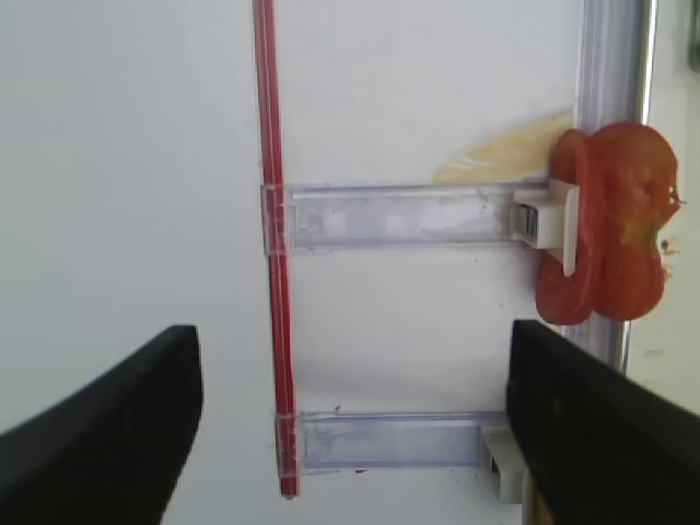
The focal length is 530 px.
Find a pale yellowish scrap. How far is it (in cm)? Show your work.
Pixel: (498, 166)
Edges: (438, 182), (557, 139)
Span in pixels = √((557 - 438)² + (182 - 139)²) = 127 px
Actual span ≈ 6.5 cm
Depth = focal length × actual span / span in pixels = 530 × 6.5 / 127 = 27.1 cm
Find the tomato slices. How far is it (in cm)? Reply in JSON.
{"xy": [607, 252], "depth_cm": 25.3}
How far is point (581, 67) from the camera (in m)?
0.274
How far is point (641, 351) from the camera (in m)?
0.304
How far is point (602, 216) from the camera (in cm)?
24.5
